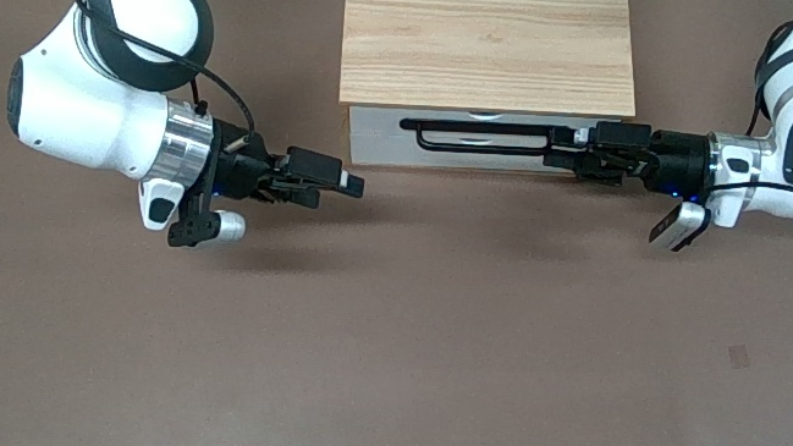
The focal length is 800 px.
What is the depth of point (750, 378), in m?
1.04
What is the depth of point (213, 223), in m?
0.74
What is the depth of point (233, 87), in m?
1.18
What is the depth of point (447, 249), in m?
1.10
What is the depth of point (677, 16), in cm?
121.0
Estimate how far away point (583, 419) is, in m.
1.02
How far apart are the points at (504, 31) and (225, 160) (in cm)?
39.4
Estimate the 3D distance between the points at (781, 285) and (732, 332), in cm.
9.9
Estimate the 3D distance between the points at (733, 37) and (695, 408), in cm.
55.9
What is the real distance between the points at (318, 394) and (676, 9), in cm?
78.4
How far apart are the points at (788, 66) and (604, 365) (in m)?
0.43
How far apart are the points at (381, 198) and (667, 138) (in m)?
0.39
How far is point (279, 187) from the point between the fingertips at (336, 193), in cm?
9.1
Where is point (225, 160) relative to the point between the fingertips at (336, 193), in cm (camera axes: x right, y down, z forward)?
-10.7, -3.1, -11.5
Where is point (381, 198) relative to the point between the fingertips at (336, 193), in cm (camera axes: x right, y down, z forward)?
6.0, 0.4, 22.4
